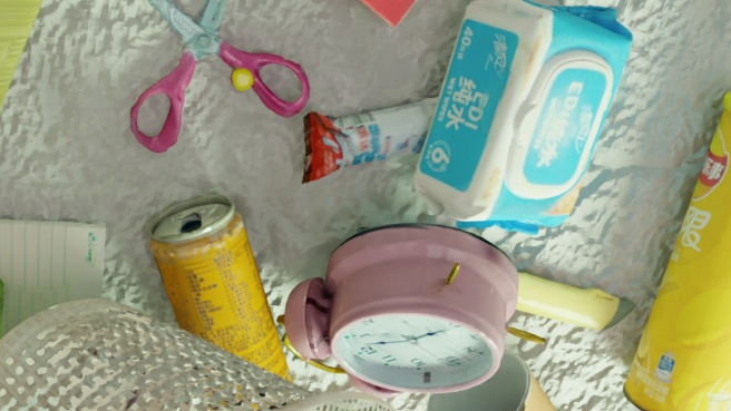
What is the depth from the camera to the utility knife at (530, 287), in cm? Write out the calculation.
Edges: (388, 226), (615, 323)
Real span across the view ≈ 16.3 cm
Span in the image = sqrt((615 - 388)^2 + (323 - 226)^2) = 247 px
Focal length ≈ 1020 px
Depth = focal length * real span / span in the image = 1020 * 16.3 / 247 = 67.3 cm
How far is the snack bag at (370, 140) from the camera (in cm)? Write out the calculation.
Edges: (304, 147), (427, 132)
Real span across the view ≈ 7.4 cm
Span in the image = sqrt((427 - 304)^2 + (147 - 132)^2) = 124 px
Depth = focal length * real span / span in the image = 1020 * 7.4 / 124 = 60.9 cm
